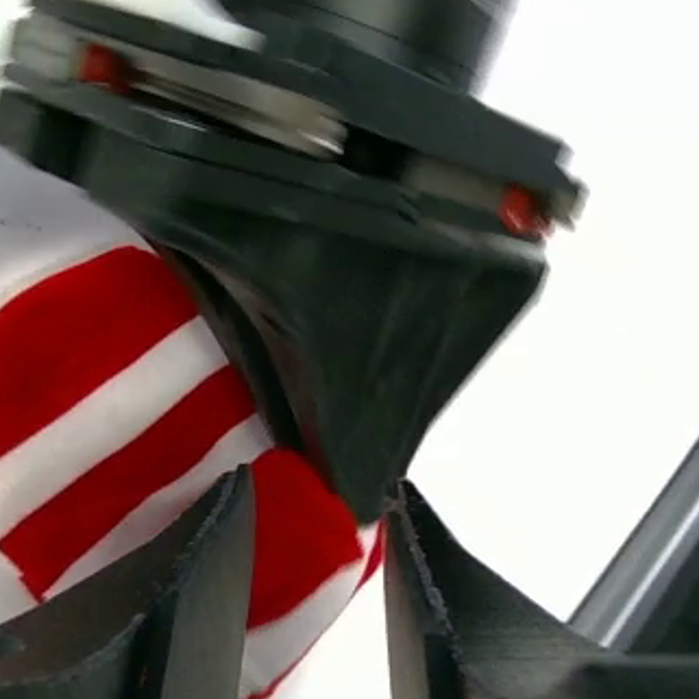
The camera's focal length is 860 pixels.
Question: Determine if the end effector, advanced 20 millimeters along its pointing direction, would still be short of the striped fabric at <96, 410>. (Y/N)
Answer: Y

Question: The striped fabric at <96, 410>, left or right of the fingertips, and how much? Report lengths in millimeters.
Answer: Left: 55 millimeters

